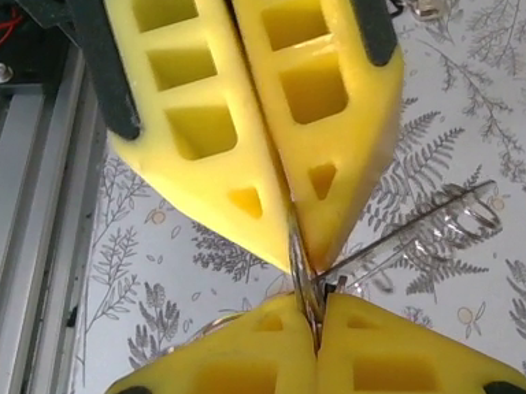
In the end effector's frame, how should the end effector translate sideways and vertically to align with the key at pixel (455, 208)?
right 8.8cm, down 11.2cm

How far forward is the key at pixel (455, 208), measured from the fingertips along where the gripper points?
19.9cm

